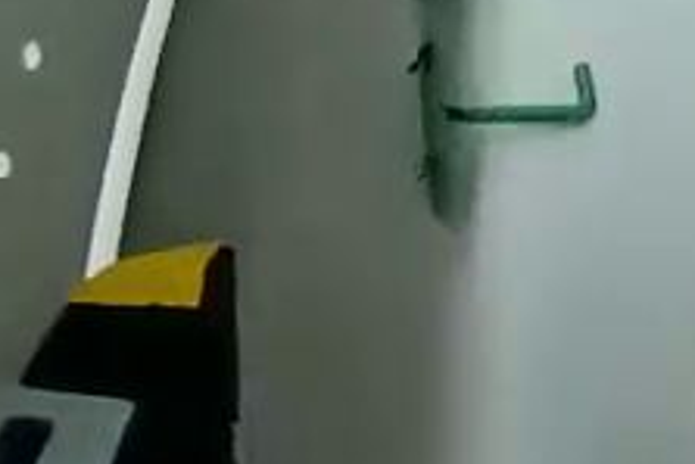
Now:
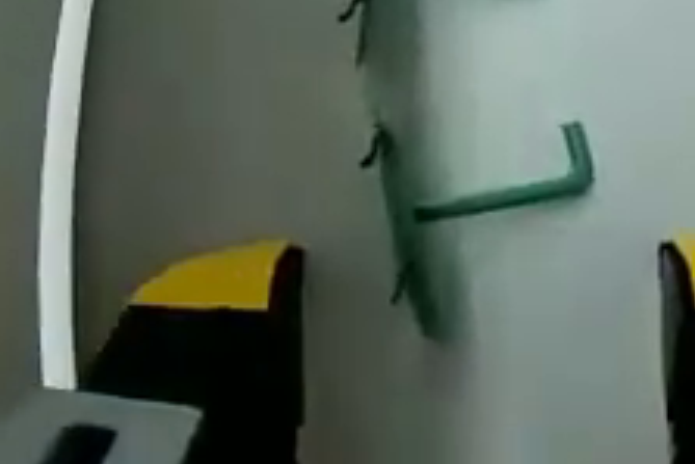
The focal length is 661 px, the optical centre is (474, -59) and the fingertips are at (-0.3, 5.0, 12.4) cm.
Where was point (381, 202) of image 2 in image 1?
[418, 102]
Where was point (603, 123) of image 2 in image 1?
[610, 70]
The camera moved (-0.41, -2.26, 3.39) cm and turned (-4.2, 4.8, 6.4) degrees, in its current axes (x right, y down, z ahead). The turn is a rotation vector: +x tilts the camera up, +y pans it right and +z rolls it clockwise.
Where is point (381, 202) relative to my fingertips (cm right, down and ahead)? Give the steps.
Match in image 1: (418, 102)
Lens distortion: too large to triangulate
Estimated depth ≈ 12.8 cm
Right of the camera ≈ -1.9 cm
Down from the camera ≈ 5.4 cm
From the fingertips = (right, down, depth) − fingertips = (-1.9, 5.4, 12.8) − (-0.3, 5.0, 12.4) = (-1.6, 0.4, 0.4) cm
Between the fingers? yes
